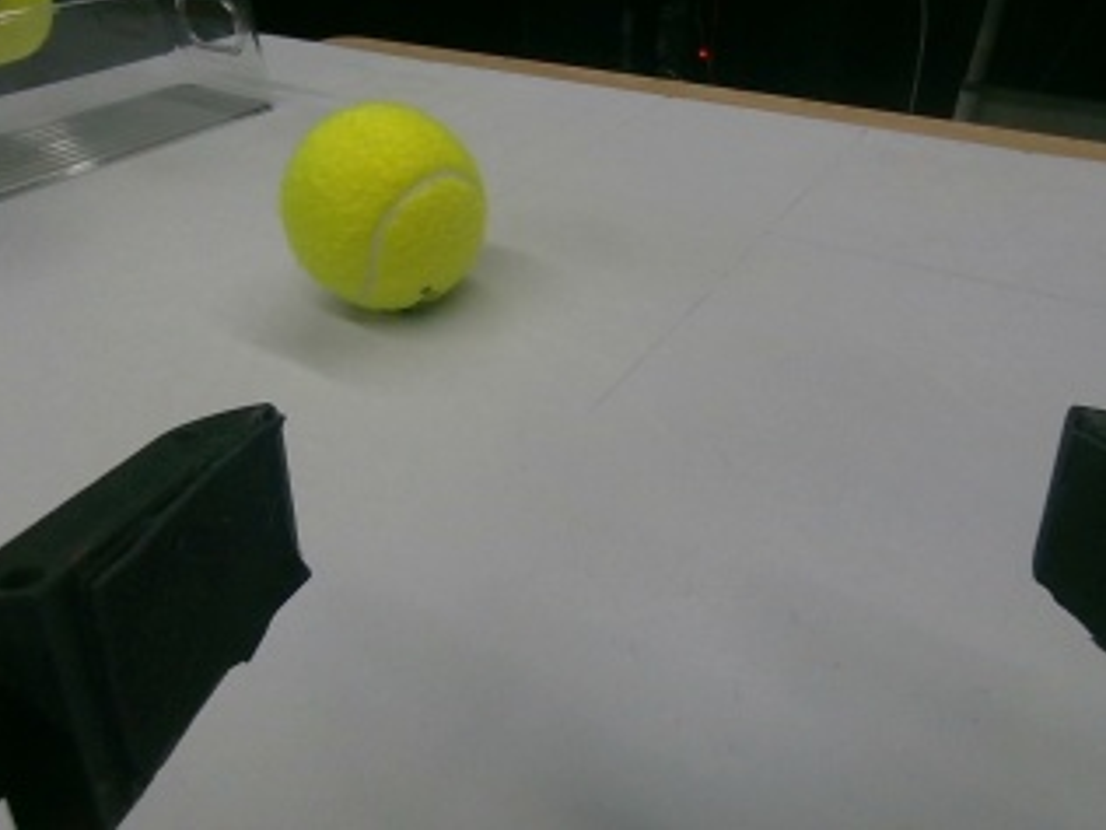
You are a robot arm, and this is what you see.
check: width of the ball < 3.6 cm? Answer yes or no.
no
